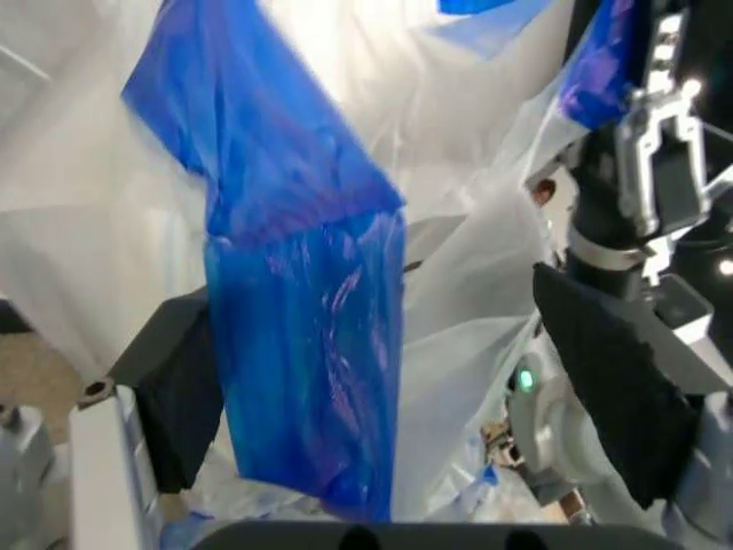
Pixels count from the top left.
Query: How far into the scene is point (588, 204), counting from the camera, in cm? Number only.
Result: 26.1
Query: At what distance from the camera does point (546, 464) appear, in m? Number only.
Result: 0.372
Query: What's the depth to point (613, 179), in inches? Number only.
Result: 9.3
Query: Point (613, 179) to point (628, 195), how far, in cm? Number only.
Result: 1.2
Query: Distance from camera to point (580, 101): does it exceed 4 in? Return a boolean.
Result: true
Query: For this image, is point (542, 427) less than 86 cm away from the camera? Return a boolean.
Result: true
